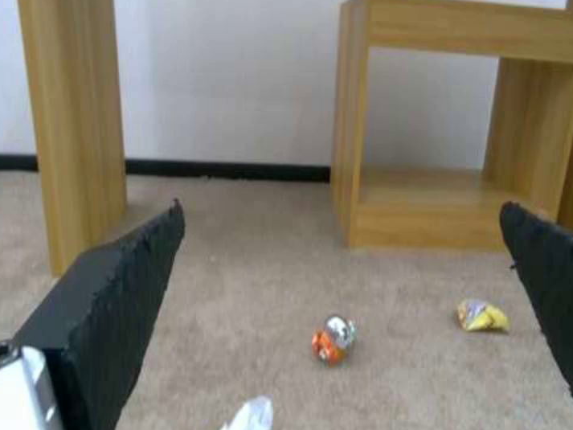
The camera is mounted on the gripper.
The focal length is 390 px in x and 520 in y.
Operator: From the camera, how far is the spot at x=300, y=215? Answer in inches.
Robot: 47.5 in.
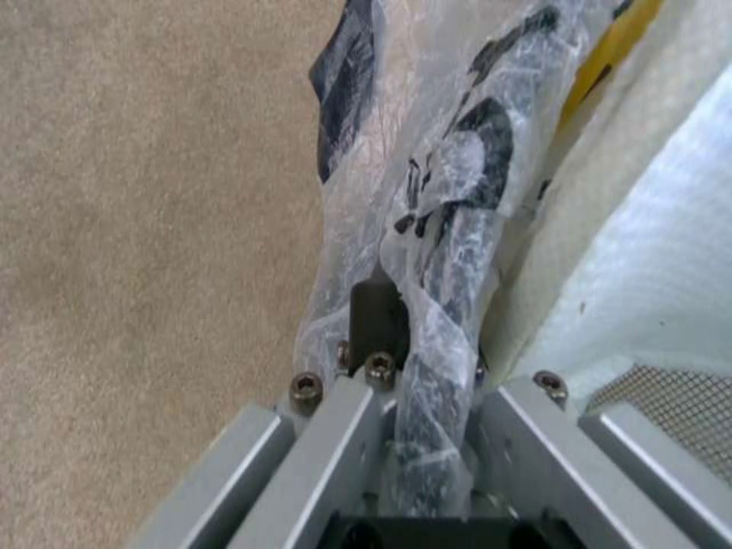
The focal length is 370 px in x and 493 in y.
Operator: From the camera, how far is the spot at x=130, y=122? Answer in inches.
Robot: 14.5 in.
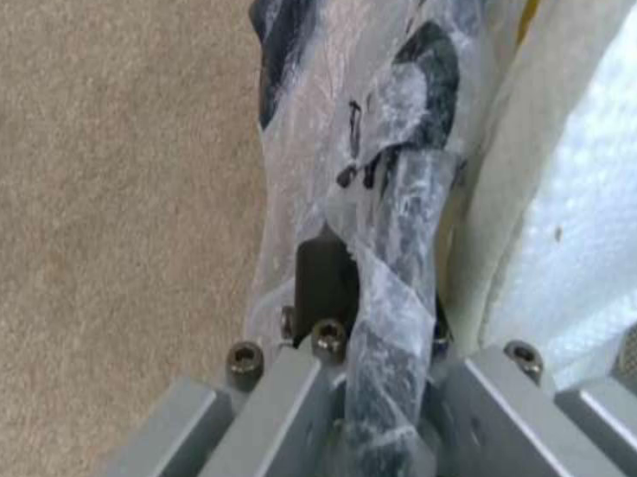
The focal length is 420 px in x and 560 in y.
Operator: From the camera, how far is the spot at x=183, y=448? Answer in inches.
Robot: 3.0 in.
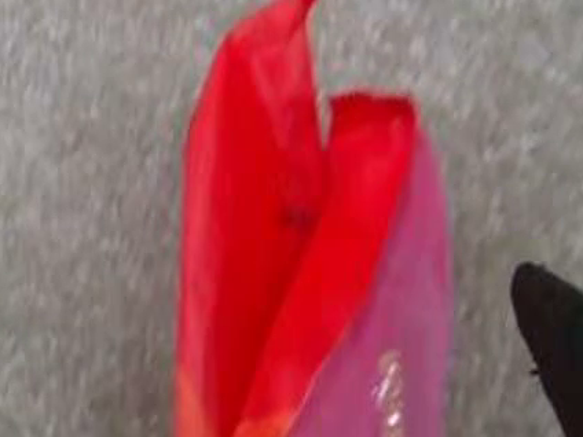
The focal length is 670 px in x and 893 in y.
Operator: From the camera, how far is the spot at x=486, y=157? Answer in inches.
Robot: 8.1 in.
